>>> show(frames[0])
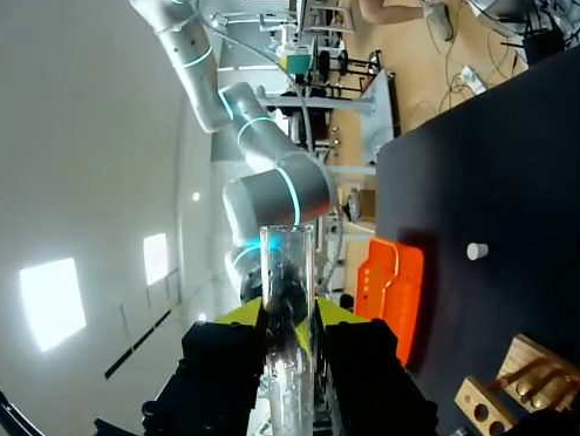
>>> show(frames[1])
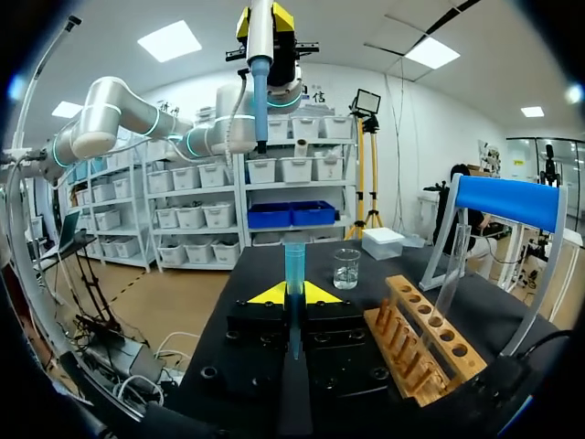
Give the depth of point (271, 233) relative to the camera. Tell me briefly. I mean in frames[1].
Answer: In camera coordinates, point (271, 233) has a depth of 2.15 metres.
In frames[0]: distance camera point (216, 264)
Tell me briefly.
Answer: The distance between the lens and point (216, 264) is 5.25 metres.
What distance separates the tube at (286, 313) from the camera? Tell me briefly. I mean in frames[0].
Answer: Along the camera's viewing axis, the tube at (286, 313) is 0.13 metres out.
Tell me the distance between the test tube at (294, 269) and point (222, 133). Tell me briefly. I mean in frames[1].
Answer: Measured in 3D, the distance from the test tube at (294, 269) to point (222, 133) is 0.38 metres.
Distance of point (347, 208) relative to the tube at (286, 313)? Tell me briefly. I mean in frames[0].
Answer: Measured point to point, the tube at (286, 313) and point (347, 208) are 2.62 metres apart.
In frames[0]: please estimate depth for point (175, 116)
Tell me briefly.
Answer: Point (175, 116) appears at a camera distance of 3.38 metres.
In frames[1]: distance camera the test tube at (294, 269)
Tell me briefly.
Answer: The camera sees the test tube at (294, 269) at a depth of 0.12 metres.
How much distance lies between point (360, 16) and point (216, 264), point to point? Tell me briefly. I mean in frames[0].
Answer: The 3D distance between point (360, 16) and point (216, 264) comes to 5.29 metres.
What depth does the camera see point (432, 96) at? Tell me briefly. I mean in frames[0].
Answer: Measured from the camera, point (432, 96) is 1.35 metres away.
